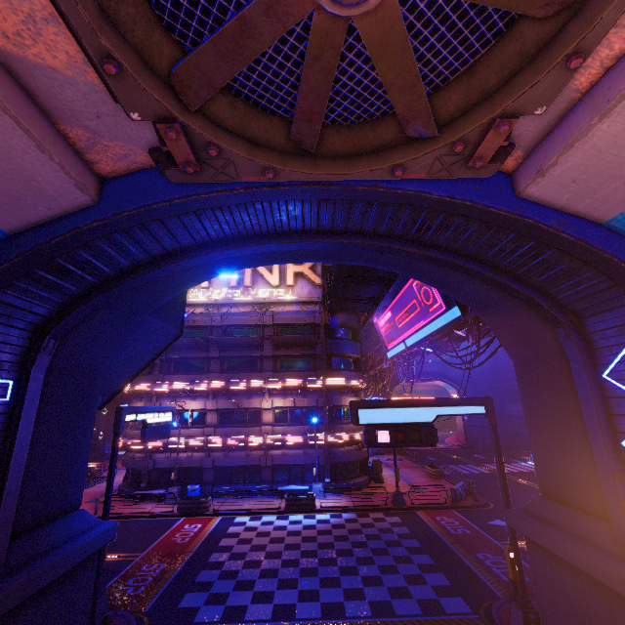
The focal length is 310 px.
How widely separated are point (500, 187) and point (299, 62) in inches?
172

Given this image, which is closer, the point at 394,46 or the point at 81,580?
the point at 394,46

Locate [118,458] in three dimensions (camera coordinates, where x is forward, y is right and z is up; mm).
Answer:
(47875, -29697, -22367)

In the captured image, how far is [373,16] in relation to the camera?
3.18 meters

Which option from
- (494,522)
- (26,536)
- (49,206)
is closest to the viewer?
(49,206)

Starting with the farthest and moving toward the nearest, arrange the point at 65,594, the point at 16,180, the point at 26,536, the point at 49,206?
the point at 65,594 → the point at 26,536 → the point at 49,206 → the point at 16,180

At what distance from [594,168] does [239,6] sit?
5599mm

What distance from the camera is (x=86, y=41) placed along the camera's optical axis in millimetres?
3166

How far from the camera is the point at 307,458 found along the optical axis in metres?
26.8

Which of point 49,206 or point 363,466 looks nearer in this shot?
point 49,206

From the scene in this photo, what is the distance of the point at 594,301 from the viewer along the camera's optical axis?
6809 millimetres

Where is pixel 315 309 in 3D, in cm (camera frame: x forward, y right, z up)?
(3016, 33, 33)

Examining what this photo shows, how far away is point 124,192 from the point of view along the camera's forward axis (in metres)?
5.93

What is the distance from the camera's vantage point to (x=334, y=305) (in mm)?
28047

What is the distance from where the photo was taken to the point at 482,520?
19969 mm

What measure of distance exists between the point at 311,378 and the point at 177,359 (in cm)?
1290

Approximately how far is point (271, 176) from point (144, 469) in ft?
97.0

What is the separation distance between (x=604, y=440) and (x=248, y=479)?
2619 centimetres

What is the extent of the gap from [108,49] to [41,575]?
32.2 feet

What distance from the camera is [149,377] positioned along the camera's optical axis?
2847 centimetres

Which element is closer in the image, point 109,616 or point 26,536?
point 26,536

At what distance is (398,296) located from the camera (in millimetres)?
21031

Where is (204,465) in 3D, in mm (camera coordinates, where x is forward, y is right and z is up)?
(26531, -9162, -12975)
